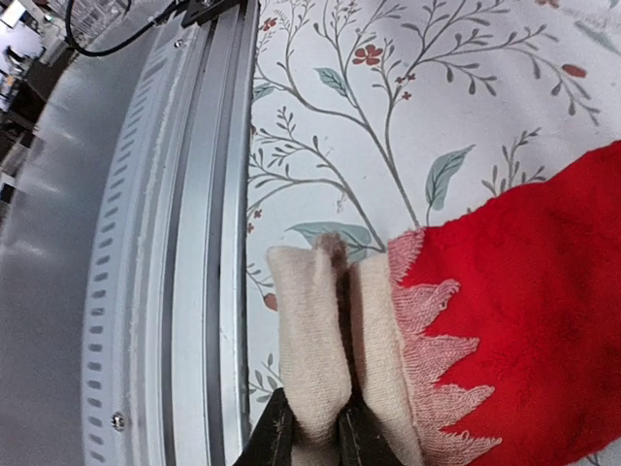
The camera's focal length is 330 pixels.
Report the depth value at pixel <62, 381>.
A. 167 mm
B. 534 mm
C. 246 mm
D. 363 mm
A
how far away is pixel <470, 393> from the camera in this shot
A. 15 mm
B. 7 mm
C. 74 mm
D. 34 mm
C
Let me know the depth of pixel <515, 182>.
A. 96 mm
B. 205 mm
A
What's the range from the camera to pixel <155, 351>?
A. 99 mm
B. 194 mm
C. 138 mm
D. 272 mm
C
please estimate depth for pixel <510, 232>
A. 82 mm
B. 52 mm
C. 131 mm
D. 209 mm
A
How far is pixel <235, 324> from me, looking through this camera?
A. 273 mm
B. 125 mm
B
